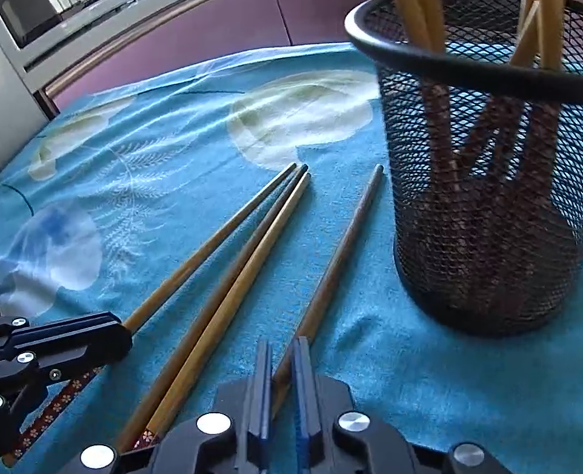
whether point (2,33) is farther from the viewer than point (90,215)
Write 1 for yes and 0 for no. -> 1
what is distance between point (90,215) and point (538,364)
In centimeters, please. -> 27.8
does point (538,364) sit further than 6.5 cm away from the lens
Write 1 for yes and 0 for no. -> 1
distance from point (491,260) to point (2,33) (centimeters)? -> 96.8
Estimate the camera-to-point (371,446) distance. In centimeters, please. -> 6.9
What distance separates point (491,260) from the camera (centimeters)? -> 9.8
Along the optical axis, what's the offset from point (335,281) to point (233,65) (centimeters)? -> 17.7
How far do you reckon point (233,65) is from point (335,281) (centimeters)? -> 26.5
